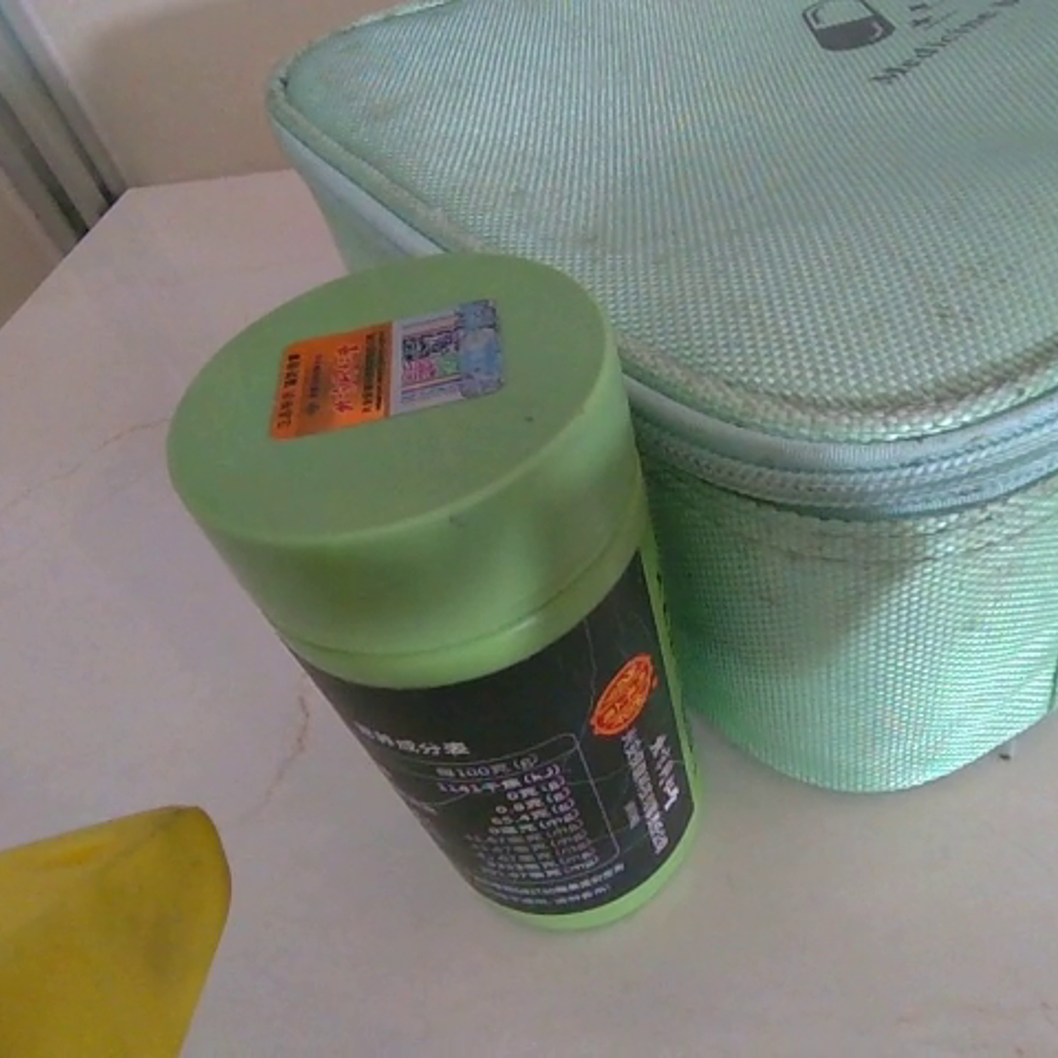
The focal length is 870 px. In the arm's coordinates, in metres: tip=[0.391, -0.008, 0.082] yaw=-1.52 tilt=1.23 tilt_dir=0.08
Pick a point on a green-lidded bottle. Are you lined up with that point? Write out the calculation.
Green-lidded bottle: at (433, 598)
Going straight down, the gripper lands at: (702, 1030)
Offset right in the picture ≈ -0.019 m
Offset up in the picture ≈ 0.016 m
Picture right, in the arm's axes = (cos(yaw), sin(yaw)) = (cos(-1.52), sin(-1.52)) = (0.051, -0.999)
Picture up, in the arm's axes = (-sin(yaw), cos(yaw)) = (0.999, 0.051)
Move = offset right × picture right + offset up × picture up = -0.019 × (0.051, -0.999) + 0.016 × (0.999, 0.051) = (0.015, 0.020) m
New position = tip + move = (0.391, -0.008) + (0.015, 0.020) = (0.406, 0.012) m
Length of the move = √(0.015² + 0.020²) = 0.025 m
Lined up (within 0.02 m)? 0.025 ≥ 0.02, so no
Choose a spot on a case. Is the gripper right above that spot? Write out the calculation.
Case: at (862, 331)
Going straight down, the gripper lands at: (702, 1030)
Offset right in the picture ≈ 0.031 m
Offset up in the picture ≈ 0.054 m
Picture right, in the arm's axes = (cos(yaw), sin(yaw)) = (cos(-1.52), sin(-1.52)) = (0.051, -0.999)
Picture up, in the arm's axes = (-sin(yaw), cos(yaw)) = (0.999, 0.051)
Move = offset right × picture right + offset up × picture up = 0.031 × (0.051, -0.999) + 0.054 × (0.999, 0.051) = (0.056, -0.028) m
New position = tip + move = (0.391, -0.008) + (0.056, -0.028) = (0.447, -0.036) m
Length of the move = √(0.056² + (-0.028)²) = 0.063 m
Lined up (within 0.02 m)? 0.063 ≥ 0.02, so no
